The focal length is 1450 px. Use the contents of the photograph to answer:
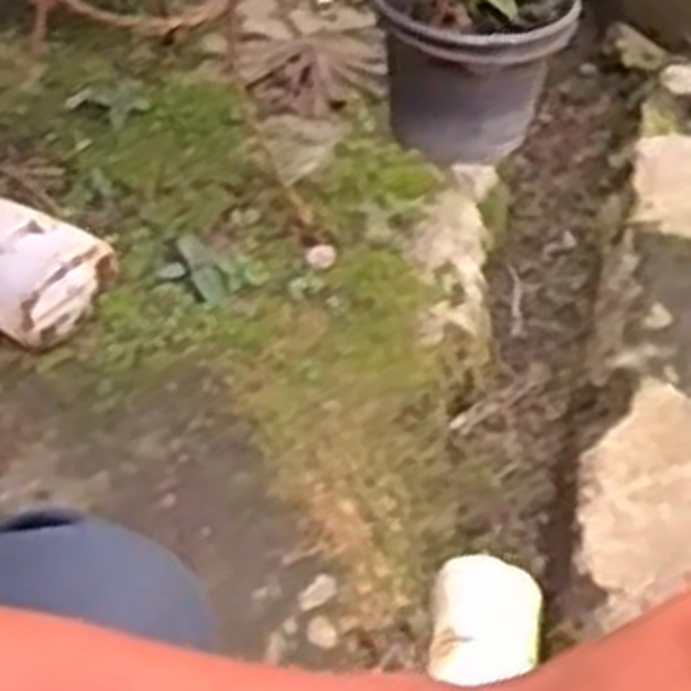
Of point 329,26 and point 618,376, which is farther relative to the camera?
point 329,26

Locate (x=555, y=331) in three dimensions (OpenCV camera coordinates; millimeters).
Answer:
(214, -15, 1498)

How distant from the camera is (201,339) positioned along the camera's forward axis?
4.254 ft

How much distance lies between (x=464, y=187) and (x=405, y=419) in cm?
33.9

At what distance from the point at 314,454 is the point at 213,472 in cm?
8.9

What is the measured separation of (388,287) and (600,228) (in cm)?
35.7

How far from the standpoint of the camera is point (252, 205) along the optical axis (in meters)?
1.442

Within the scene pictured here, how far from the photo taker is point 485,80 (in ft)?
3.700

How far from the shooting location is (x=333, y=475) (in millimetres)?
1227

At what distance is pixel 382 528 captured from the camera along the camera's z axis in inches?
48.56

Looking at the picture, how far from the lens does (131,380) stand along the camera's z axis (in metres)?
1.256

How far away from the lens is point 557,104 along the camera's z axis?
5.918 feet

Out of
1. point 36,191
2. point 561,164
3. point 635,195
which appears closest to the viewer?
point 36,191

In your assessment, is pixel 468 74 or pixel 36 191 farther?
pixel 36 191

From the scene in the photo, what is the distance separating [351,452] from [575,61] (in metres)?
0.790

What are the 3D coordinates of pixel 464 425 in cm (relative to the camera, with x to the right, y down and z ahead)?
(11.3, 7.6, 141.1)

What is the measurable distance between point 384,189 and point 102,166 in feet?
0.959

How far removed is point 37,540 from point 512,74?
0.722m

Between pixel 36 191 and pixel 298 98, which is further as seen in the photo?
pixel 298 98

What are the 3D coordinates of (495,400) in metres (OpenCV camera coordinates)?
(0.145, 0.052, 1.435)

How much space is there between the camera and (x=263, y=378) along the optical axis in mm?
1275

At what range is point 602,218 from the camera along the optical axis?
5.397ft

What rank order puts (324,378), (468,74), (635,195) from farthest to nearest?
(635,195) > (324,378) > (468,74)
